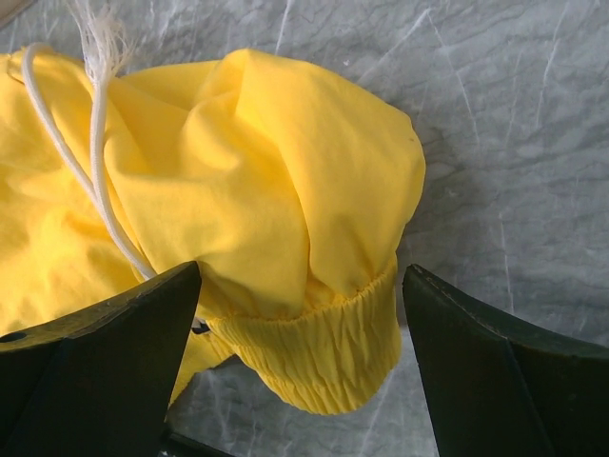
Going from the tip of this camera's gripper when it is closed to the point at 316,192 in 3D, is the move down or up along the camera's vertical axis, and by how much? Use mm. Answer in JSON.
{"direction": "up", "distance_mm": 30}

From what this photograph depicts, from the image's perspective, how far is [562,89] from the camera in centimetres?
15.0

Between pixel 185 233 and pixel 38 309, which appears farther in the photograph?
pixel 38 309

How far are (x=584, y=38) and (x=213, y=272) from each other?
0.171m

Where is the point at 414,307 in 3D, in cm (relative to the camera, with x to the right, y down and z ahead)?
(3.6, 2.9, 13.2)

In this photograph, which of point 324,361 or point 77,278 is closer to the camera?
point 324,361

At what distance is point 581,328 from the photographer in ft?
0.501

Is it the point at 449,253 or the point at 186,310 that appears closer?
the point at 186,310

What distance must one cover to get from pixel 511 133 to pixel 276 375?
142 millimetres

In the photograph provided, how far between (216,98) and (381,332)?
0.121 m

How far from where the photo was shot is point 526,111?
15.7 cm

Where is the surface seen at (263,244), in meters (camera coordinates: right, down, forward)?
(-0.017, 0.006, 0.134)

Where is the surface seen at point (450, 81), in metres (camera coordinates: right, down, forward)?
(0.064, -0.067, 0.172)

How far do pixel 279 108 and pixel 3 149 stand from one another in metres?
0.177

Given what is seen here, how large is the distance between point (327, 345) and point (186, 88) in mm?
147

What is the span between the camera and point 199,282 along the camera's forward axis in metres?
0.150

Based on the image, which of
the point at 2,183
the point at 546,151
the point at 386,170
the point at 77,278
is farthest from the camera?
the point at 2,183

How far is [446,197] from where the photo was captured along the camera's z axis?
177 millimetres

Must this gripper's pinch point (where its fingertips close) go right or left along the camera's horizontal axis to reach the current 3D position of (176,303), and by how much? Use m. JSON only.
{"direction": "left", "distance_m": 0.041}

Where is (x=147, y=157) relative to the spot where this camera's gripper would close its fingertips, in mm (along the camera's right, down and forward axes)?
(-67, -48, 14)

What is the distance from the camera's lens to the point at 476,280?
173 millimetres

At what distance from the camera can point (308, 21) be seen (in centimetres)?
20.9

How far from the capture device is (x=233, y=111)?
6.22 inches

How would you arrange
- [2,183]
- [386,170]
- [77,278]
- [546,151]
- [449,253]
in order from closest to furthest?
1. [386,170]
2. [546,151]
3. [449,253]
4. [77,278]
5. [2,183]

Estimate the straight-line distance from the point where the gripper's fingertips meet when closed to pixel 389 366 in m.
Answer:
0.053

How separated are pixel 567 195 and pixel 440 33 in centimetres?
9.2

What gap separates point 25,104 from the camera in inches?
7.68
